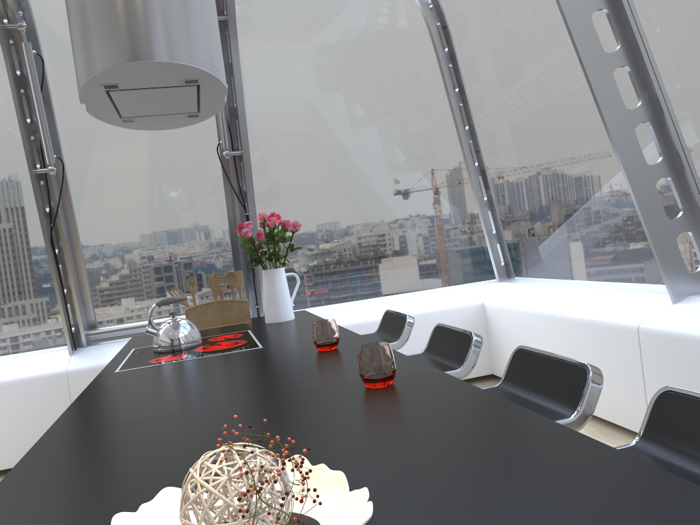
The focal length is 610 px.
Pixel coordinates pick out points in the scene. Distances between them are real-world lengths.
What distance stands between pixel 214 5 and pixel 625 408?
2.82 meters

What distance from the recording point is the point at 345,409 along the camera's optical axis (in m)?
1.36

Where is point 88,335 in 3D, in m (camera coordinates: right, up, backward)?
(-1.90, -0.53, -4.40)

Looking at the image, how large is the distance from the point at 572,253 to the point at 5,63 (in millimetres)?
3887

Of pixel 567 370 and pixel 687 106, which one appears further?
pixel 687 106

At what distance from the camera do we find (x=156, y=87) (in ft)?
8.65

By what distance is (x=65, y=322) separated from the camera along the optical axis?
4189 millimetres

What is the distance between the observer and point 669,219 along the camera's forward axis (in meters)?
3.29

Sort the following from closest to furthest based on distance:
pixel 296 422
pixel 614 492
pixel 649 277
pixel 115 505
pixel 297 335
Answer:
pixel 614 492, pixel 115 505, pixel 296 422, pixel 297 335, pixel 649 277

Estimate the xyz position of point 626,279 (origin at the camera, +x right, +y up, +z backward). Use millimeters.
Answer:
(1760, -107, -3858)

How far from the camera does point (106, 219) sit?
14.3ft

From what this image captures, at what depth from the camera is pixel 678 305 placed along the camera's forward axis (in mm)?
3023

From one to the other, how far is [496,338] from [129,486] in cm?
388

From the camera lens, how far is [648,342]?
297cm

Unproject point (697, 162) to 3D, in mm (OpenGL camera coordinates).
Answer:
(1693, 488, -2952)

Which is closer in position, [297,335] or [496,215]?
[297,335]

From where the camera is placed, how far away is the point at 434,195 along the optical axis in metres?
4.98

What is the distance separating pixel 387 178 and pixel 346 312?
3.67 feet

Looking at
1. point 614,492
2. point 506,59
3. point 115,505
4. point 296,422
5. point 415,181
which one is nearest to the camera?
point 614,492

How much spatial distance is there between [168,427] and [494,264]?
4.02 meters

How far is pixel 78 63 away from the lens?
2.27 m

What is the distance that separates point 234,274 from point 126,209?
143 centimetres

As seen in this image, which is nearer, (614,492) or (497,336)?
(614,492)
